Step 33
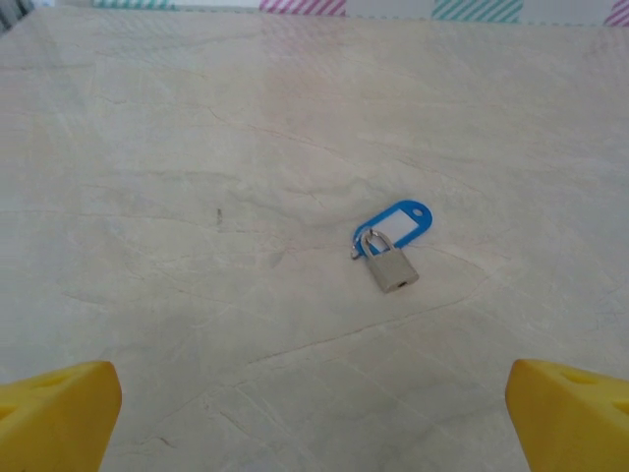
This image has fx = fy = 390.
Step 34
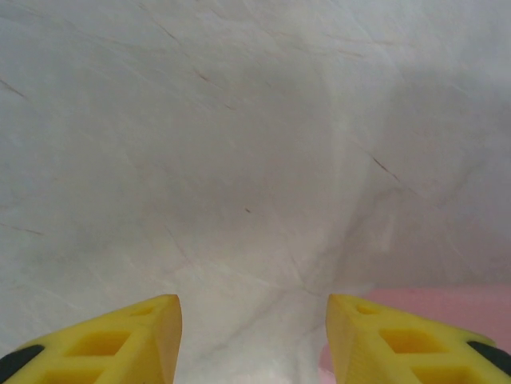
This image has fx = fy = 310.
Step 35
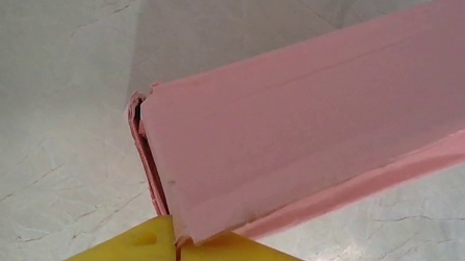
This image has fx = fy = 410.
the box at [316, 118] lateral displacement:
3 cm right
